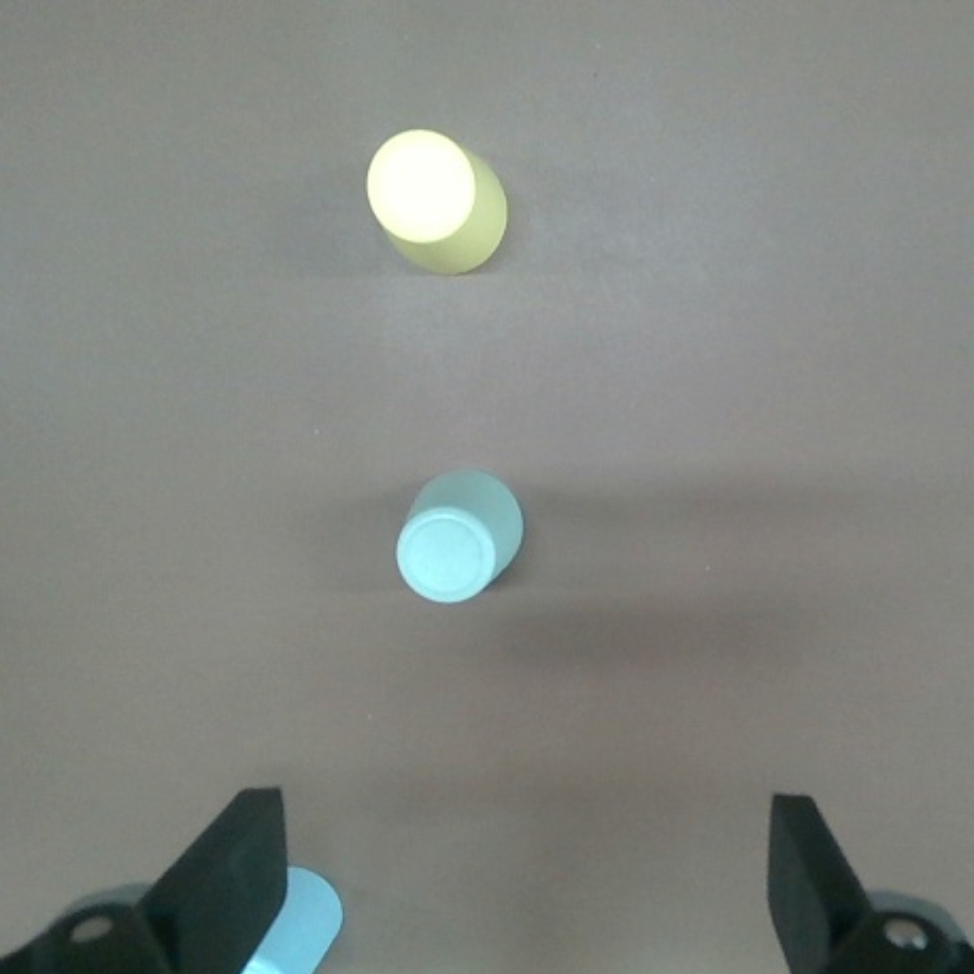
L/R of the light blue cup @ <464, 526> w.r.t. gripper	left
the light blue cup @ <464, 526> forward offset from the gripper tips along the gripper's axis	30.1 centimeters
